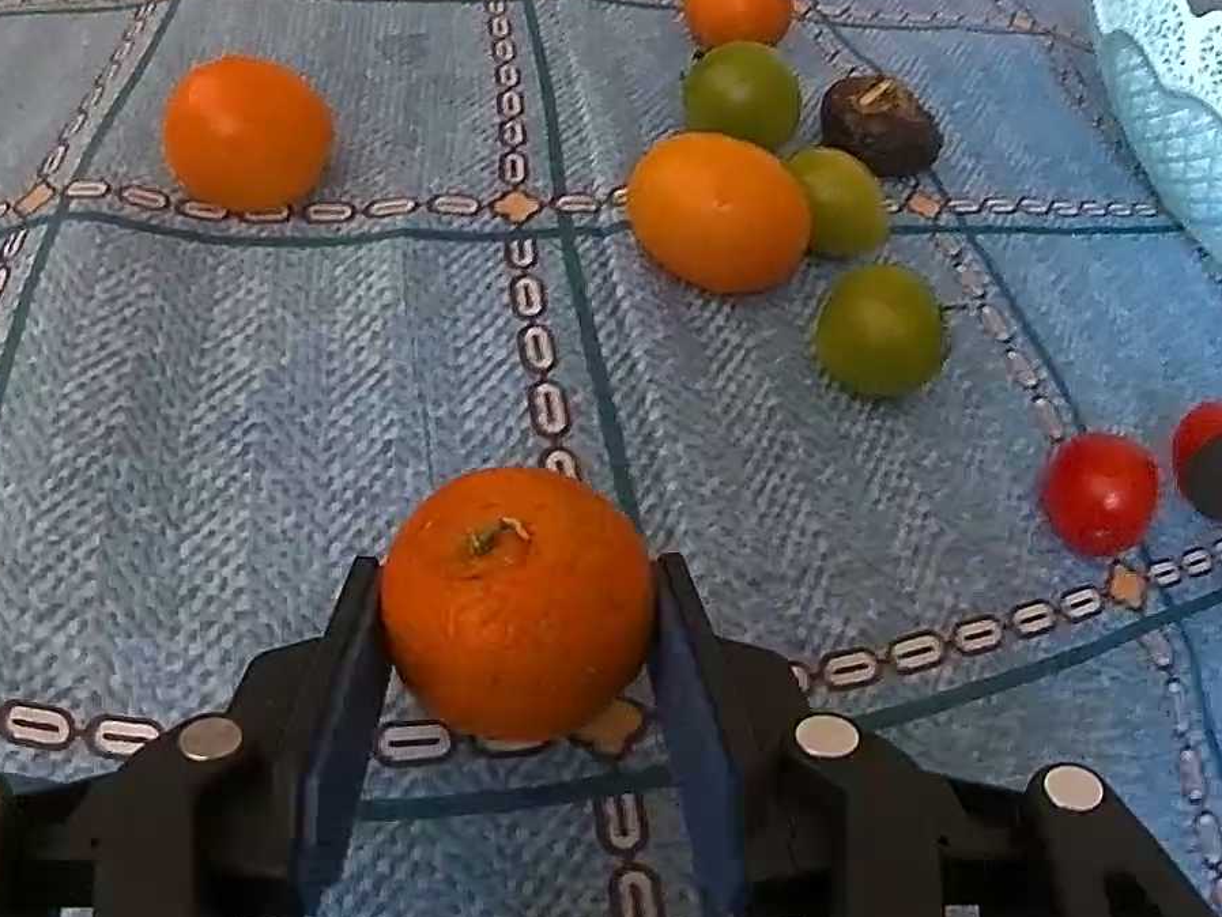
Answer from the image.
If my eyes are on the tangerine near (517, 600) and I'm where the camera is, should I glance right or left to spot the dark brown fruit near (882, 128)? Right
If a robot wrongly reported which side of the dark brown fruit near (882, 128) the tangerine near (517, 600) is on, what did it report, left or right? Right
